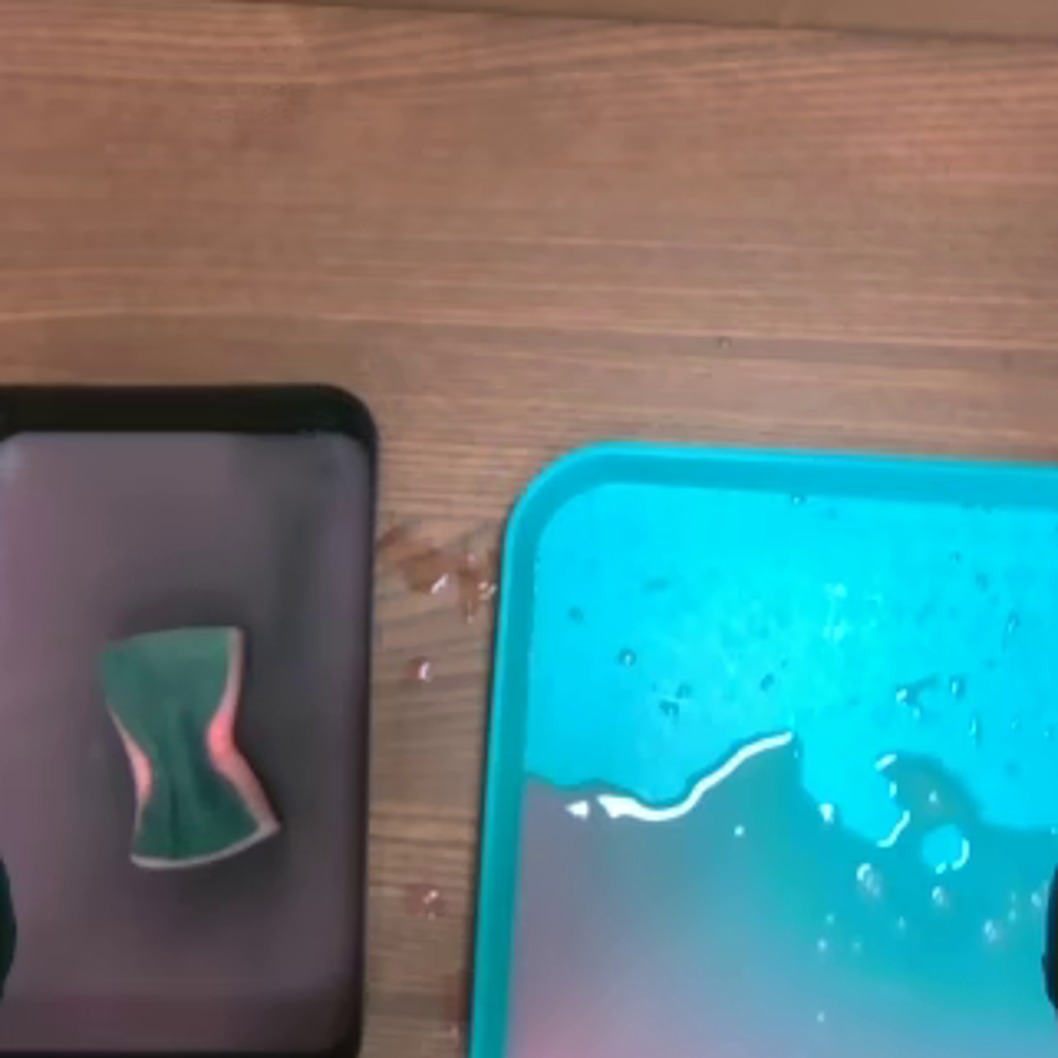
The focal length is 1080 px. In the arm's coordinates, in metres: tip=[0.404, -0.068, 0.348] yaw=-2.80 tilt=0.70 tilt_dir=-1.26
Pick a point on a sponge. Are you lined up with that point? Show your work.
Sponge: pixel (173, 670)
Where the gripper would land if lowered vertically: (505, 799)
Error right in the picture ≈ -0.131 m
Error up in the picture ≈ 0.048 m
Picture right, in the arm's axes = (cos(yaw), sin(yaw)) = (cos(-2.80), sin(-2.80)) = (-0.942, -0.335)
Picture up, in the arm's axes = (-sin(yaw), cos(yaw)) = (0.335, -0.942)
Move = error right × picture right + error up × picture up = -0.131 × (-0.942, -0.335) + 0.048 × (0.335, -0.942) = (0.139, -0.001) m
New position = tip + move = (0.404, -0.068) + (0.139, -0.001) = (0.543, -0.069) m
Distance to move = √(0.139² + (-0.001)²) = 0.139 m
Lined up (within 0.02 m)? 0.139 ≥ 0.02, so no
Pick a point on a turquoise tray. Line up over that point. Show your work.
Turquoise tray: pixel (881, 674)
Where the gripper would land if lowered vertically: (505, 799)
Error right in the picture ≈ 0.156 m
Error up in the picture ≈ 0.052 m
Picture right, in the arm's axes = (cos(yaw), sin(yaw)) = (cos(-2.80), sin(-2.80)) = (-0.942, -0.335)
Picture up, in the arm's axes = (-sin(yaw), cos(yaw)) = (0.335, -0.942)
Move = error right × picture right + error up × picture up = 0.156 × (-0.942, -0.335) + 0.052 × (0.335, -0.942) = (-0.130, -0.101) m
New position = tip + move = (0.404, -0.068) + (-0.130, -0.101) = (0.274, -0.169) m
Distance to move = √((-0.130)² + (-0.101)²) = 0.165 m
Lined up before moving (within 0.02 m)? 0.165 ≥ 0.02, so no
